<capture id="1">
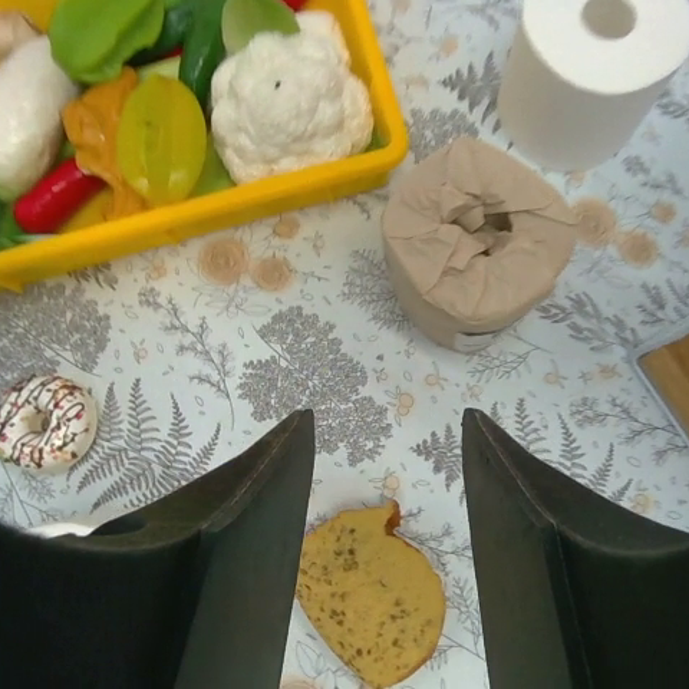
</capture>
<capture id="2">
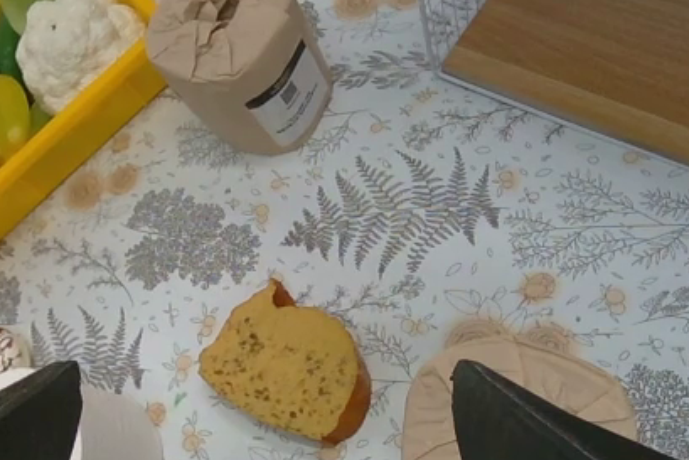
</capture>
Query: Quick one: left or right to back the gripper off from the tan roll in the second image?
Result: right
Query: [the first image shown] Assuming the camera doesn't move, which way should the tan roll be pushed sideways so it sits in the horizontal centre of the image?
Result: left
